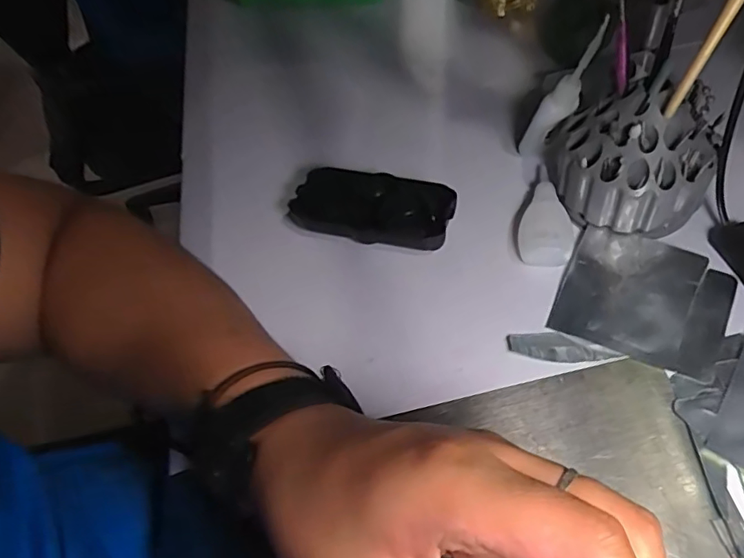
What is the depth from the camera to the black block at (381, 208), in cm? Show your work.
Edge pixels: (293, 194), (449, 224)
Actual span across the line of sight ≈ 11.5 cm
Span in the image = √((449 - 293)² + (224 - 194)²) = 159 px
Focal length ≈ 550 px
Depth = focal length × actual span / span in the image = 550 × 11.5 / 159 = 39.8 cm
